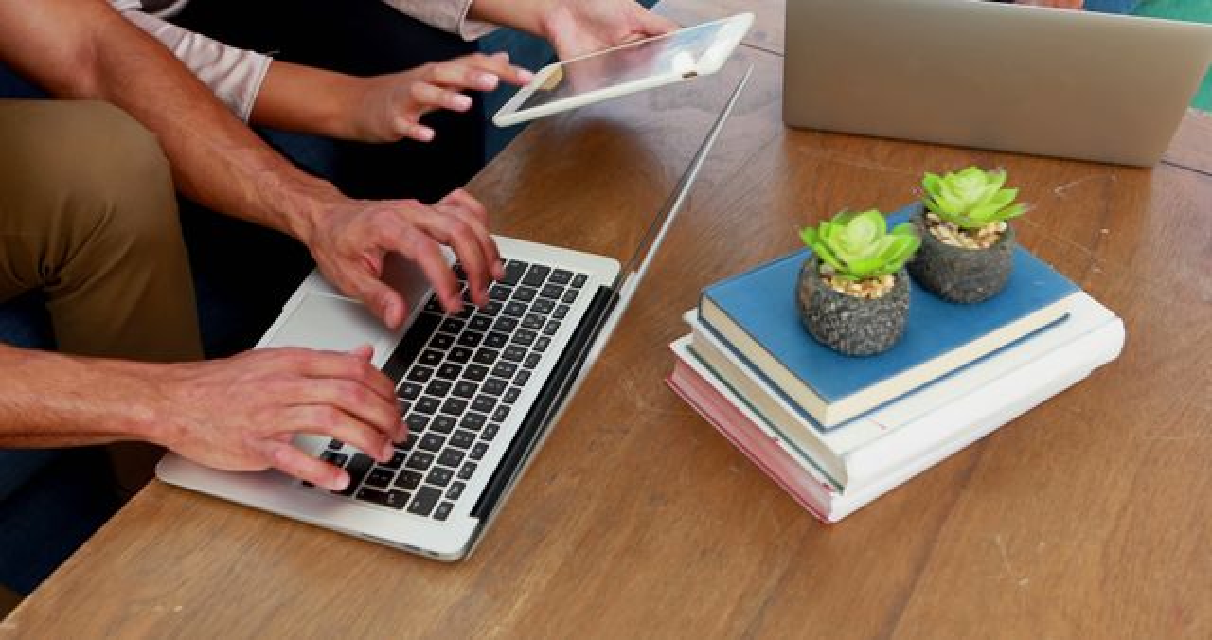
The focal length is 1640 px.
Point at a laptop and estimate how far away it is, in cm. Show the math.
Position in the image: (453, 391)
Endpoints: (266, 510), (743, 84)
Apparent size = sqrt((743 - 266)**2 + (510 - 84)**2) = 640 px
Physical size ~ 37.5 cm
Distance from the camera = focal length * physical size / apparent size = 1640 * 37.5 / 640 = 96.1 cm
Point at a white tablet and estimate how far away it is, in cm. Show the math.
Position in the image: (625, 69)
Endpoints: (493, 116), (752, 23)
Apparent size = sqrt((752 - 493)**2 + (116 - 23)**2) = 275 px
Physical size ~ 18.3 cm
Distance from the camera = focal length * physical size / apparent size = 1640 * 18.3 / 275 = 109.1 cm
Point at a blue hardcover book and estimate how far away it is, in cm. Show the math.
Position in the image: (889, 372)
Endpoints: (711, 330), (1067, 311)
Apparent size = sqrt((1067 - 711)**2 + (330 - 311)**2) = 357 px
Physical size ~ 19.6 cm
Distance from the camera = focal length * physical size / apparent size = 1640 * 19.6 / 357 = 90.0 cm
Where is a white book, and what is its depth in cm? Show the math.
Position in the image: (926, 404)
Endpoints: (764, 423), (1116, 355)
Apparent size = sqrt((1116 - 764)**2 + (423 - 355)**2) = 359 px
Physical size ~ 19.8 cm
Distance from the camera = focal length * physical size / apparent size = 1640 * 19.8 / 359 = 90.5 cm
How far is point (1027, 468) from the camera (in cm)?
92.1
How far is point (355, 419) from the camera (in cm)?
90.8
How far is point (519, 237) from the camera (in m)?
1.095
